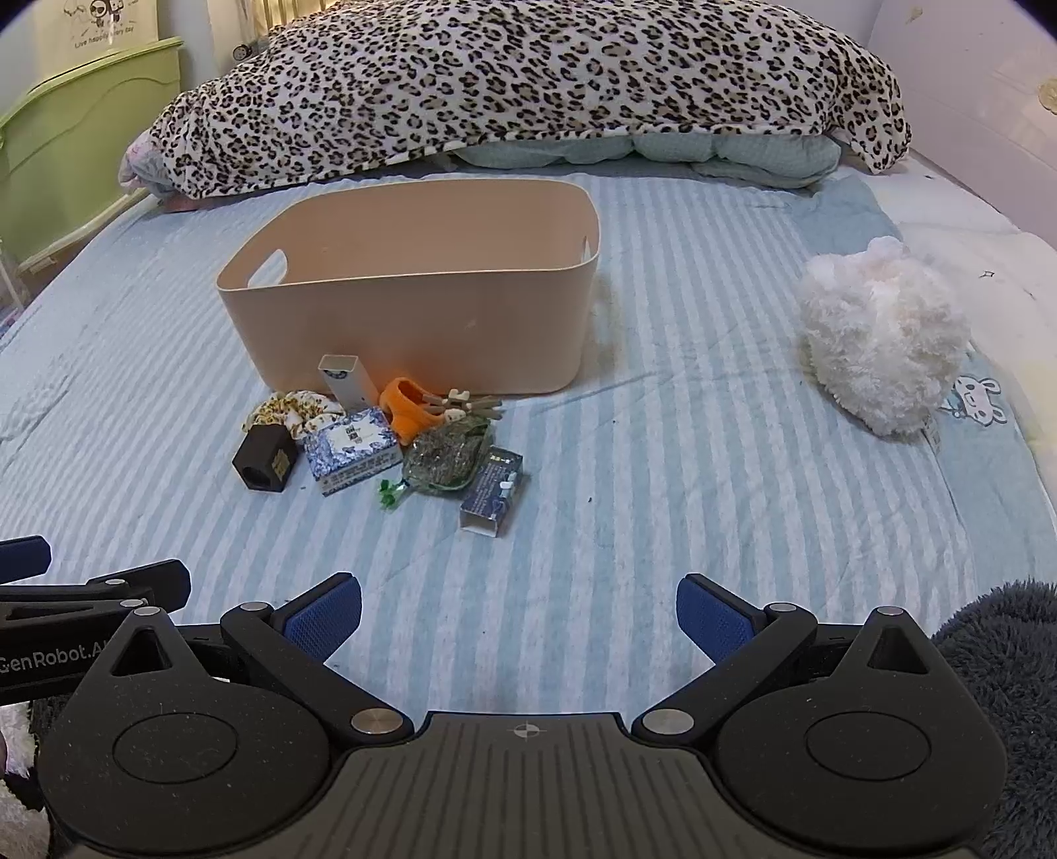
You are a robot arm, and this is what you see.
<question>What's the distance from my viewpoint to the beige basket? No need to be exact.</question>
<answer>In camera coordinates, the beige basket has a depth of 0.29 meters.</answer>
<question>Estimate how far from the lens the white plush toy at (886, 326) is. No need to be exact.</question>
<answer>The distance from the camera to the white plush toy at (886, 326) comes out to 0.30 meters.</answer>
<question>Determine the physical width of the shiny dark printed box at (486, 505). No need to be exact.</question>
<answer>Measured across, the shiny dark printed box at (486, 505) comes to 0.03 meters.</answer>
